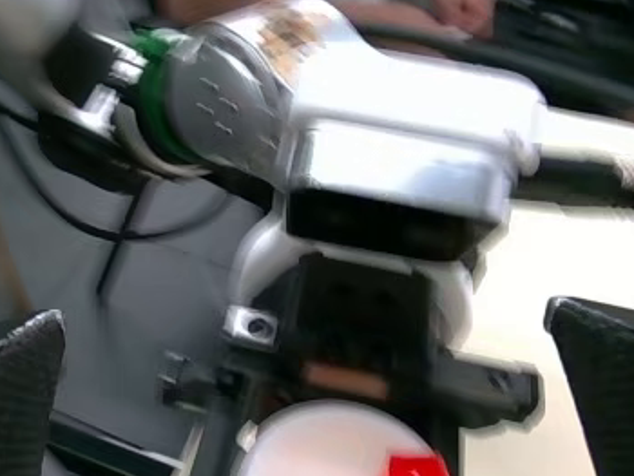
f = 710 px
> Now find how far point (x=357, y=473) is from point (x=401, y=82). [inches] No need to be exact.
3 in
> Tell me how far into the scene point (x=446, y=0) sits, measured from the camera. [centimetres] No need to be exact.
101 cm
